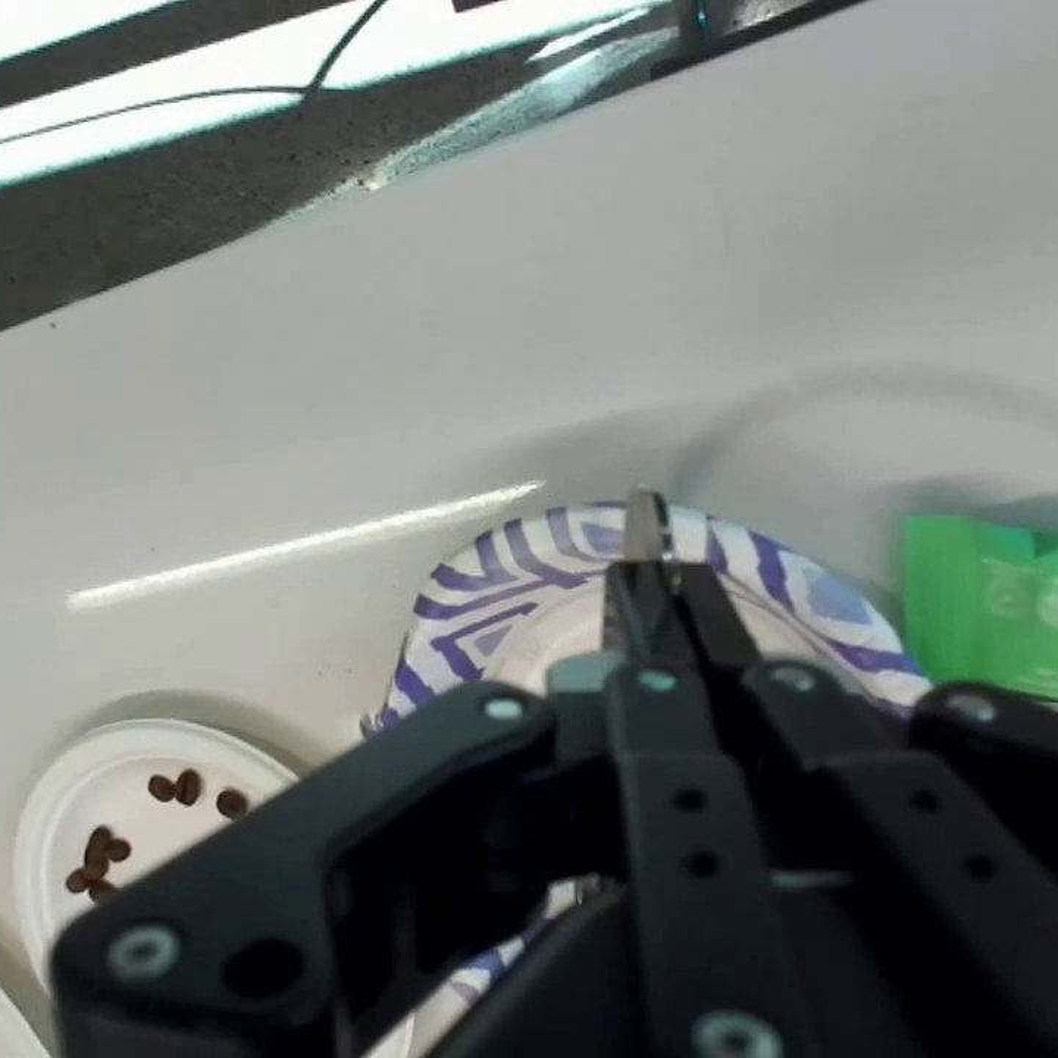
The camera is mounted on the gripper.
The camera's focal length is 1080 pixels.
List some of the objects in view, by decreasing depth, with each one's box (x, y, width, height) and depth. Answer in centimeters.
1. white plate: [15, 719, 280, 263], 36.3 cm
2. white plate: [363, 501, 566, 510], 26.4 cm

